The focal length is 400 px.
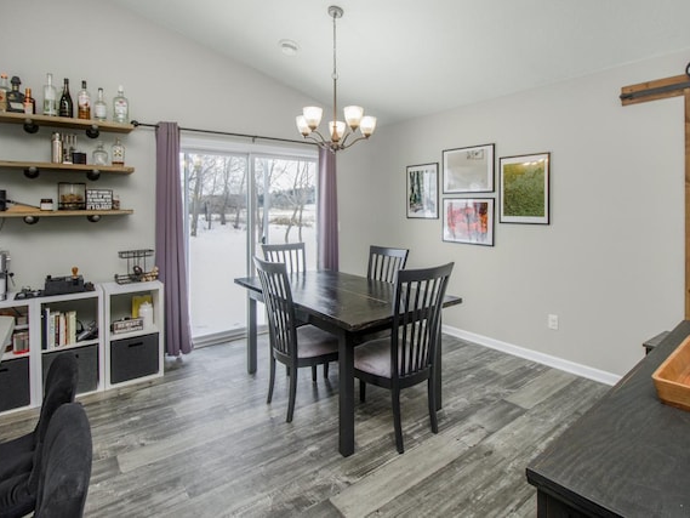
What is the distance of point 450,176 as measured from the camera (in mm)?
4249

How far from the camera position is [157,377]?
132 inches

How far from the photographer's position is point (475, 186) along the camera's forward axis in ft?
13.0

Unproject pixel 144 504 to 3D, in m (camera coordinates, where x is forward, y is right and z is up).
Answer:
(1.92, -0.93, -1.14)

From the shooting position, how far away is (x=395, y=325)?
88.1 inches

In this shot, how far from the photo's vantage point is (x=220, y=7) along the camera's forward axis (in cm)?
324

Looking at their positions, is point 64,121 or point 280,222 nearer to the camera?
point 64,121

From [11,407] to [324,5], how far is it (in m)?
3.54

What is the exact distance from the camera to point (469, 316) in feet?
13.7

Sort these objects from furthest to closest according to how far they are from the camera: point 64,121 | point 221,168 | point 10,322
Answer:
1. point 221,168
2. point 64,121
3. point 10,322

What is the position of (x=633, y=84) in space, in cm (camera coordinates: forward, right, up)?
(282, 208, 126)

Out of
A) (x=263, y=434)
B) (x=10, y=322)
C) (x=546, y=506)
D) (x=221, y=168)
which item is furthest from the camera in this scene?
(x=221, y=168)

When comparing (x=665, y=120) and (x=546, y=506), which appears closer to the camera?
(x=546, y=506)

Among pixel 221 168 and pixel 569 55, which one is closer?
pixel 569 55

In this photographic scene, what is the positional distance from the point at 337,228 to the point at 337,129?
2038 millimetres

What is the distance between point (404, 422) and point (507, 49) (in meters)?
2.80

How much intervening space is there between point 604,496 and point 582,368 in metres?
2.99

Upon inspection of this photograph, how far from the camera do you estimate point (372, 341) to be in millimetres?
2768

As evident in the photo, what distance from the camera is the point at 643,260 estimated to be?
2.84 m

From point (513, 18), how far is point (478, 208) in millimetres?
1728

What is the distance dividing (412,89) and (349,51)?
0.79m

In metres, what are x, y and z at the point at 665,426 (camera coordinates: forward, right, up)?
(0.91, 0.74, -0.39)

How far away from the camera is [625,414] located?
0.96 metres
